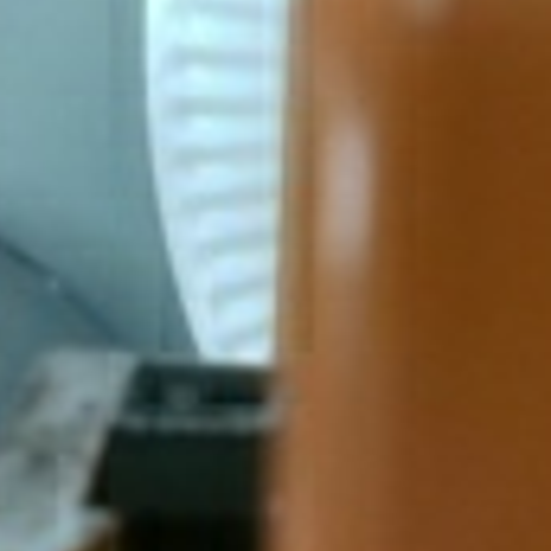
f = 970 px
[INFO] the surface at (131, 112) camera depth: 22.5 cm.
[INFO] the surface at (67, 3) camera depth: 23.0 cm.
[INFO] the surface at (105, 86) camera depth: 22.8 cm.
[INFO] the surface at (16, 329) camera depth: 25.1 cm.
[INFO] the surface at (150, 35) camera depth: 18.3 cm.
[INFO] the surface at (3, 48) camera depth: 24.5 cm.
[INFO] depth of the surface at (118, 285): 23.8 cm.
